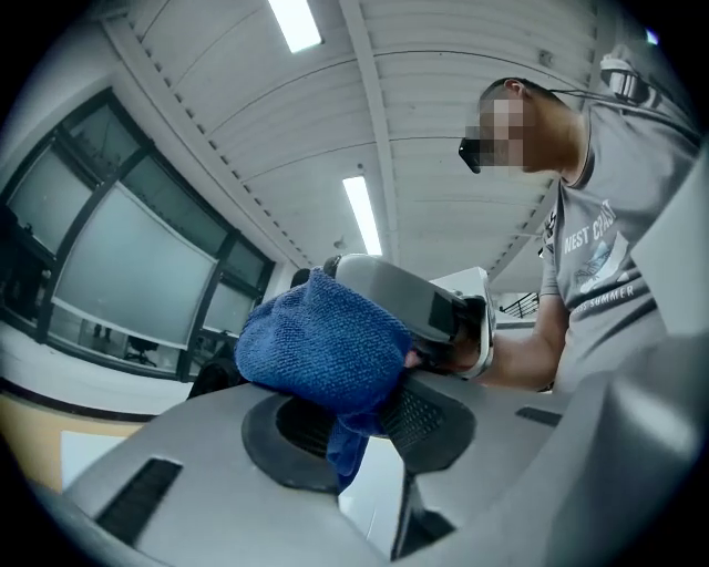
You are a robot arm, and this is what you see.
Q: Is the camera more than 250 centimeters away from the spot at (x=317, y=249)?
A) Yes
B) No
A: A) Yes
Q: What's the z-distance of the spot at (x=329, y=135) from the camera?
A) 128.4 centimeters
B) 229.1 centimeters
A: A) 128.4 centimeters
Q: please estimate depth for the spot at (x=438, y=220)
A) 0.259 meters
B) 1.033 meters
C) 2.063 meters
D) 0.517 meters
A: C) 2.063 meters
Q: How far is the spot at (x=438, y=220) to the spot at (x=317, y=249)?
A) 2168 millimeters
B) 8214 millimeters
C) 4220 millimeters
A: A) 2168 millimeters
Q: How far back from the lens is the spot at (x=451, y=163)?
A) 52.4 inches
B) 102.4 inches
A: A) 52.4 inches
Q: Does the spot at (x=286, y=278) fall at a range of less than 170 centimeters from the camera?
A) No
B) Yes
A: A) No
